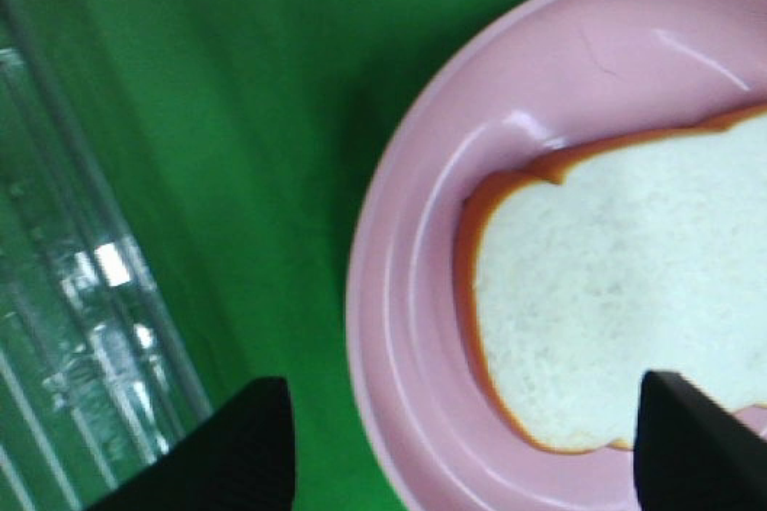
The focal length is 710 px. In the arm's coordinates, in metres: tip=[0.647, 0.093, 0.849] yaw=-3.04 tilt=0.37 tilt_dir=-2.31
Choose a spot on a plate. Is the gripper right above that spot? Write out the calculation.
Plate: pixel (628, 50)
Going straight down, the gripper lands at: (366, 309)
Error right in the image ~ 0.088 m
Error up in the image ~ 0.081 m
Image right, in the arm's axes = (cos(yaw), sin(yaw)) = (cos(-3.04), sin(-3.04)) = (-0.995, -0.101)
Image up, in the arm's axes = (-sin(yaw), cos(yaw)) = (0.101, -0.995)
Move = error right * image right + error up * image up = 0.088 * (-0.995, -0.101) + 0.081 * (0.101, -0.995) = (-0.079, -0.089) m
Target = tip + move = (0.647, 0.093) + (-0.079, -0.089) = (0.568, 0.004) m
Length of the move = sqrt((-0.079)**2 + (-0.089)**2) = 0.119 m
Lined up (within 0.02 m)? 0.119 >= 0.02, so no
